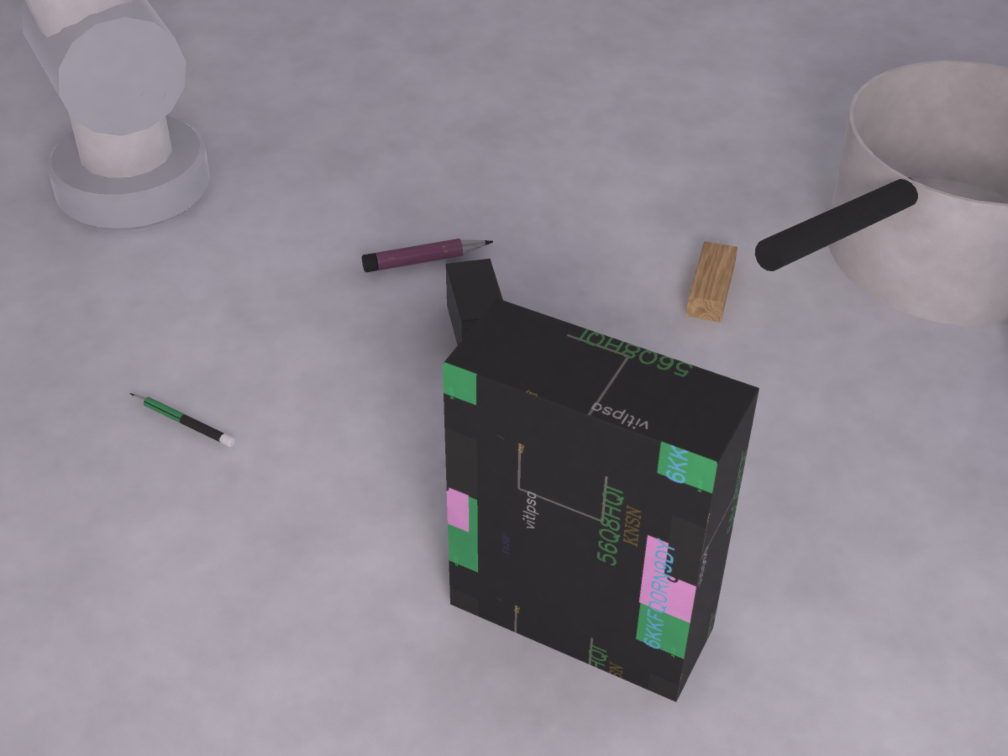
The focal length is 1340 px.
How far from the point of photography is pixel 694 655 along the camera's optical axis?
30.91 inches

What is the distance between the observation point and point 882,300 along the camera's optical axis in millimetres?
1046

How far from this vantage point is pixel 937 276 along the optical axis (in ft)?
3.29

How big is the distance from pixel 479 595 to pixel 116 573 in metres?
0.23

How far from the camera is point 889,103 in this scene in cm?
110.0

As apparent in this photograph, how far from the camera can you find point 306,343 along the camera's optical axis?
39.63 inches

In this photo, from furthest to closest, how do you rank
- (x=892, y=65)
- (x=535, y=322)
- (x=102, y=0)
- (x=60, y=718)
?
(x=892, y=65)
(x=102, y=0)
(x=60, y=718)
(x=535, y=322)

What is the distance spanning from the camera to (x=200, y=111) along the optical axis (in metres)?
1.24

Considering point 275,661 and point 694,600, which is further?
point 275,661

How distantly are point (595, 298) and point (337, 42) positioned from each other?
1.506 ft

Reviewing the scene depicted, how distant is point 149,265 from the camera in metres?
1.07

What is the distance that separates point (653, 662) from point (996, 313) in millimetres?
438

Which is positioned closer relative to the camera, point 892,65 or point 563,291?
point 563,291

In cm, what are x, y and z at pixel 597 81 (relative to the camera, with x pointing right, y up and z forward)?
(9.0, 28.4, 128.3)

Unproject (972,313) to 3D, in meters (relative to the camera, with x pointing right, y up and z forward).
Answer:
(0.356, 0.049, 1.019)

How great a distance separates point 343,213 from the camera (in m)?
1.13

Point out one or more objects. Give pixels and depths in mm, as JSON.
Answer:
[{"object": "block", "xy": [711, 281], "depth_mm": 1032}, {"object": "marker", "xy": [420, 254], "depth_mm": 1068}]

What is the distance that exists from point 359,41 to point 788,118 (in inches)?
16.83
